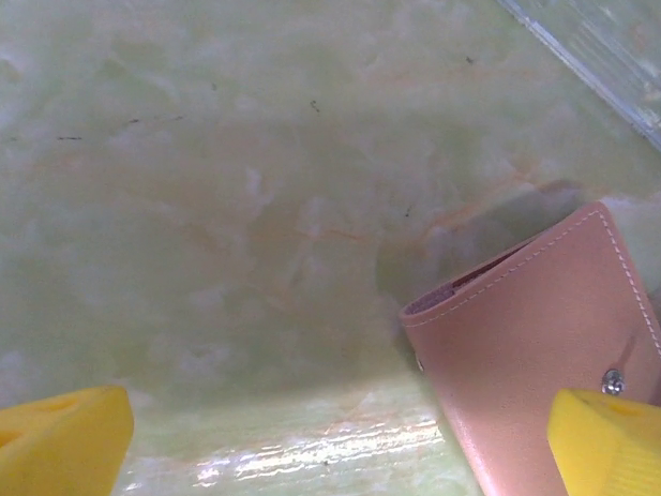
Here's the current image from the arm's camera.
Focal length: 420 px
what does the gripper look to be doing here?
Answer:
probably reaching for the pink leather item
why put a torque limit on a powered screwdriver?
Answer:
It stops the driver from overtightening, which could strip the threads or damage the part.
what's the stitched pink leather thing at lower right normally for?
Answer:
It looks like a small wallet or card holder, normally used to carry cards or cash.
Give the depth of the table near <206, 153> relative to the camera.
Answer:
11.9 cm or so.
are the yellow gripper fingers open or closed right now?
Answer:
open, spread apart
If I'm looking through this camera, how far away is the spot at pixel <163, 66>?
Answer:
I'd say 11.7 cm.
